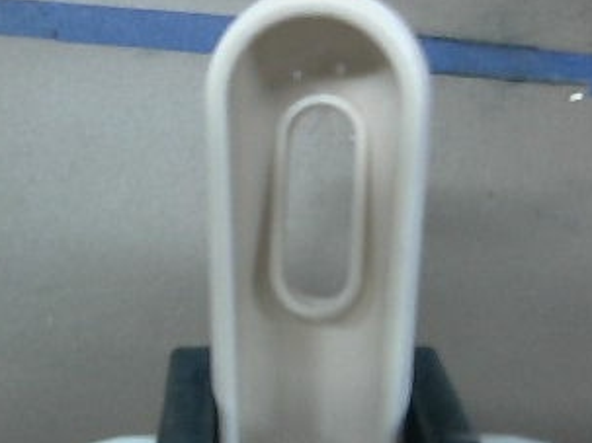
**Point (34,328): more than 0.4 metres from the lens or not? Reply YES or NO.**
NO

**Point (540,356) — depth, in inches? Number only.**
8.5

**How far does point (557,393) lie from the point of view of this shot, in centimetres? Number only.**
21.6

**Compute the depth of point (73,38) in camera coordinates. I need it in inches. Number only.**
9.0

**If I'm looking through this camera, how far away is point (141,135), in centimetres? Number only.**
22.7

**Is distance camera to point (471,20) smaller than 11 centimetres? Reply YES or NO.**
NO

